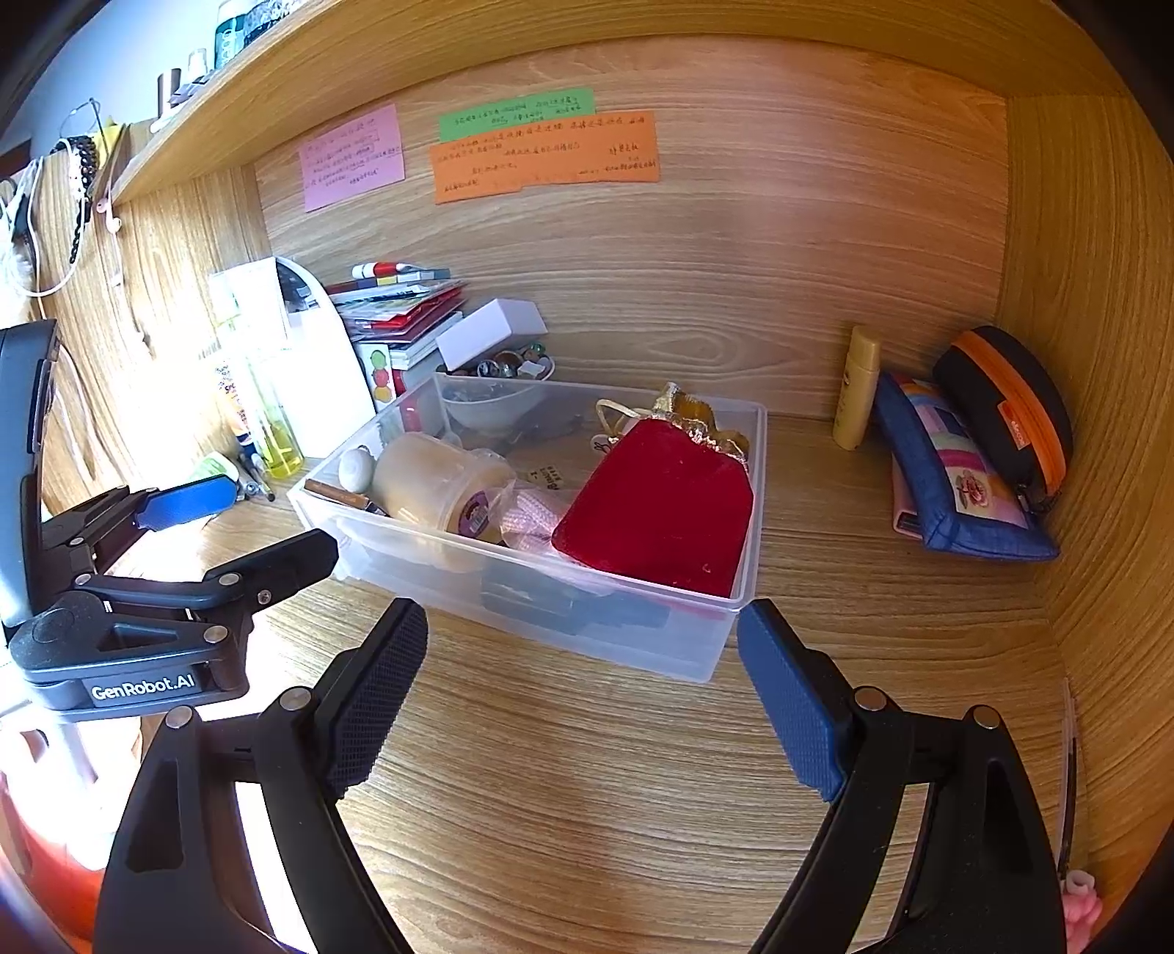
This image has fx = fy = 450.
### Am I right that the red velvet pouch is wider than 15 centimetres?
No.

### What's the camera depth reading for the red velvet pouch?
Approximately 18.4 centimetres.

